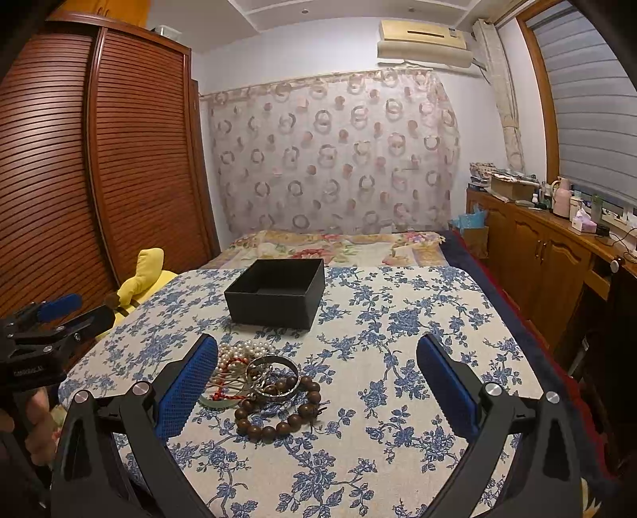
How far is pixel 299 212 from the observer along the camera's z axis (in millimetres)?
2269

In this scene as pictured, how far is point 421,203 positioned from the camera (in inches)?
80.35

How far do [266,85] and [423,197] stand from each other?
1.79 m

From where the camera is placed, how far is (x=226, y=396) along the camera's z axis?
0.762ft

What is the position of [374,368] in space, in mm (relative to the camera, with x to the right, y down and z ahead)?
(66, 115, 262)

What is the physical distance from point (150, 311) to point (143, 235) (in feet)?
2.31

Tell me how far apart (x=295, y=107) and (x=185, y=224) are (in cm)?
146.4

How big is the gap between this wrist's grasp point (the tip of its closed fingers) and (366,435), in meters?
0.14

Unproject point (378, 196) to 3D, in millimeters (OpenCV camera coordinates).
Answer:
(556, -655, 2102)

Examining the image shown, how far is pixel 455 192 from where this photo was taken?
1965 mm

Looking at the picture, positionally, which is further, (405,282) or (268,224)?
(268,224)

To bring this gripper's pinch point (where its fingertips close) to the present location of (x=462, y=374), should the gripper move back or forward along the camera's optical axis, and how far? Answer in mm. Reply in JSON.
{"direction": "back", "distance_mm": 59}

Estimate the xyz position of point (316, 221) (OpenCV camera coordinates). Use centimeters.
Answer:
(-0.5, -44.7, 228.5)

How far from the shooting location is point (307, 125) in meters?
1.92

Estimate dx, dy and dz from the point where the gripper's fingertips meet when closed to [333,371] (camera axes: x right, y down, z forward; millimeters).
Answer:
(17, 82, 136)

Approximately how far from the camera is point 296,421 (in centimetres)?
19.7

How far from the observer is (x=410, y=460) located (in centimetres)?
15.1

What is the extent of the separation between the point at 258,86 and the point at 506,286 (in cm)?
266.6

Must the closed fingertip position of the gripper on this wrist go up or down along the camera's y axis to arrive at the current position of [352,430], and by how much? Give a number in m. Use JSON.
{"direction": "down", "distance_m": 0.114}

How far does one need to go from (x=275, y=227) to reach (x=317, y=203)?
18.87 inches

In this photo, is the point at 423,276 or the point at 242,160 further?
the point at 242,160

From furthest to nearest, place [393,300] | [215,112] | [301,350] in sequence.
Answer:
[215,112], [393,300], [301,350]

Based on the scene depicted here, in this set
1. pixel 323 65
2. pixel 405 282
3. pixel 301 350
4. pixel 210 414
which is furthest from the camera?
pixel 323 65

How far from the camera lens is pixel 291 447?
180 millimetres

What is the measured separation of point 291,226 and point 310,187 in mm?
423

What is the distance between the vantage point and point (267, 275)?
458 millimetres

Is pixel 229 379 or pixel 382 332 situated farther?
pixel 382 332
